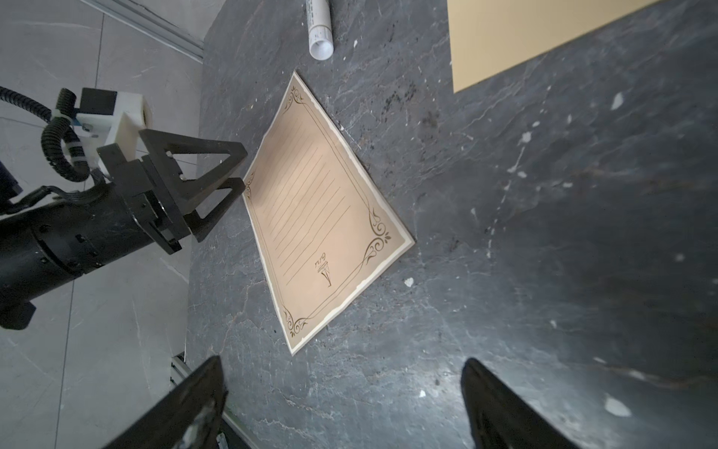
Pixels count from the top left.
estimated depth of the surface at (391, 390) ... 19.2 centimetres
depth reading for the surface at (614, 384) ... 11.5 centimetres
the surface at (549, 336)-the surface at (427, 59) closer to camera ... the surface at (549, 336)
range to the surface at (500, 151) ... 15.3 centimetres
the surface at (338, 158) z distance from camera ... 25.2 centimetres
